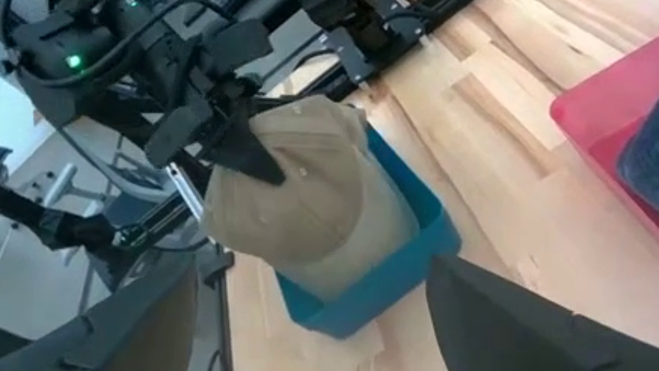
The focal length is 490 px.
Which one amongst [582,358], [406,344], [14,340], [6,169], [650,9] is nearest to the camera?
[582,358]

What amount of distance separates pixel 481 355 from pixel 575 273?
0.39m

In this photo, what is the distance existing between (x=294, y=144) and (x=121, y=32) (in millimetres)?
173

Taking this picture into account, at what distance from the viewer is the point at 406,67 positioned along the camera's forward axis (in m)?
0.74

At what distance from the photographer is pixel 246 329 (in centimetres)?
61.6

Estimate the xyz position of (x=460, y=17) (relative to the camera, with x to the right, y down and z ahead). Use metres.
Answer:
(0.185, -0.242, 0.731)

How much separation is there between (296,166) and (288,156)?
12 mm

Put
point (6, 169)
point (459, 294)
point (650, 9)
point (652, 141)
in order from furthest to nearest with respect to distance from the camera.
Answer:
point (6, 169) → point (650, 9) → point (652, 141) → point (459, 294)

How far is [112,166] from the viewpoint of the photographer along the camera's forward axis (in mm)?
1933

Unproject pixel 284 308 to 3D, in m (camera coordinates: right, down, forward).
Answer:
(-0.057, 0.152, 0.600)

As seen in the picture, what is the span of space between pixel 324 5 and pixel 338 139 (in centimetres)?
31.2

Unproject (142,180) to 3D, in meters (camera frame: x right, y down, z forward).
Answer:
(-0.769, -0.022, 1.933)

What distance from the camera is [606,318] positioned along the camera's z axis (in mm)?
400

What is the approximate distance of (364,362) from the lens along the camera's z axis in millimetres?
495

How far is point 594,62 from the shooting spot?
54.8 cm

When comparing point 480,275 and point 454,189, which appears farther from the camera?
point 454,189

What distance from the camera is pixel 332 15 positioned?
70.8 centimetres

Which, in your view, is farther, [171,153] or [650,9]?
[650,9]

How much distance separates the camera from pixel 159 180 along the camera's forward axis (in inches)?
77.97

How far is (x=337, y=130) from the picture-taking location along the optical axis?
45.8cm

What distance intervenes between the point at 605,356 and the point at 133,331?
0.206 feet

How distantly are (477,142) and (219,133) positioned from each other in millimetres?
313

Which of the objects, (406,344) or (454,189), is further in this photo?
(454,189)
